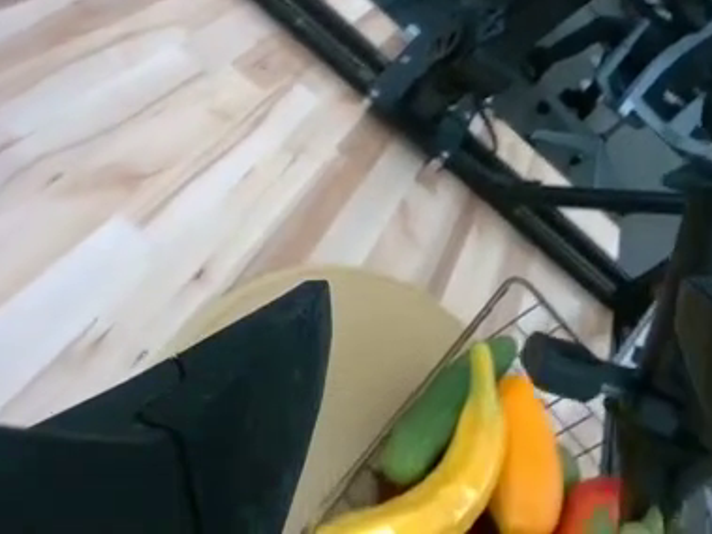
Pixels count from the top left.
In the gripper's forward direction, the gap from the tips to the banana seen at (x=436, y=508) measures 16.5 centimetres.
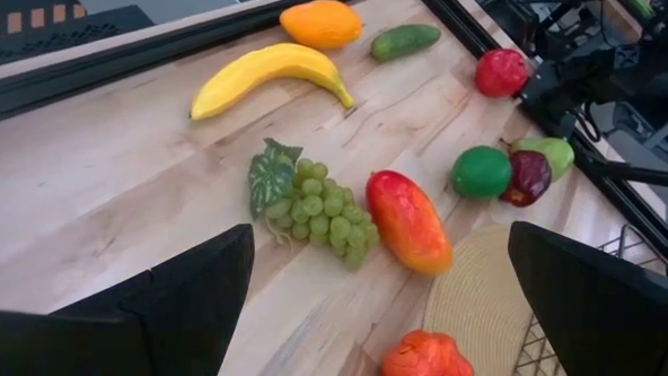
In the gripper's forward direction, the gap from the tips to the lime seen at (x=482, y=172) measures 33.5 centimetres.
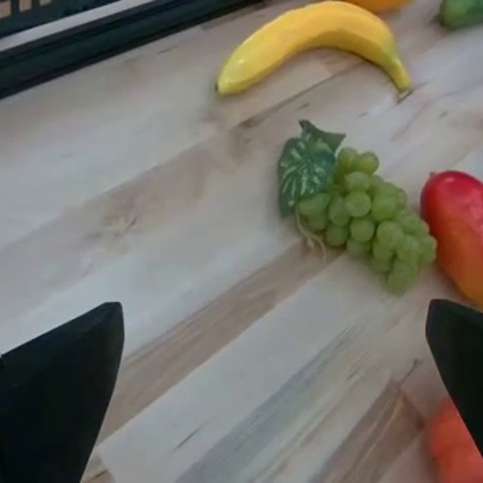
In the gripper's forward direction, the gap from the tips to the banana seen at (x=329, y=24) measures 31.9 centimetres.
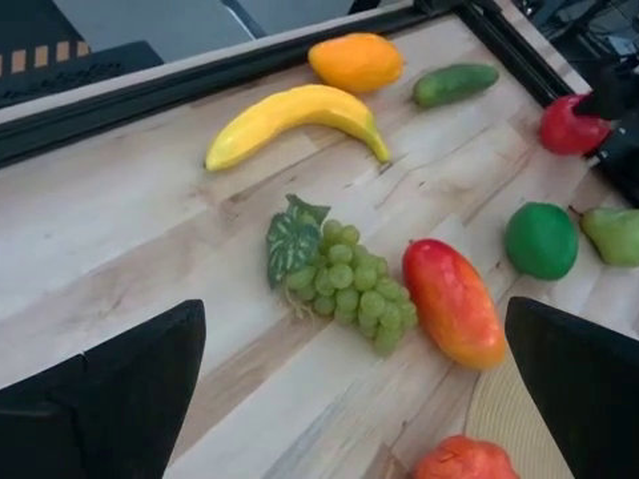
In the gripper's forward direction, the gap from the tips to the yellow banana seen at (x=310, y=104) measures 32.6 centimetres.
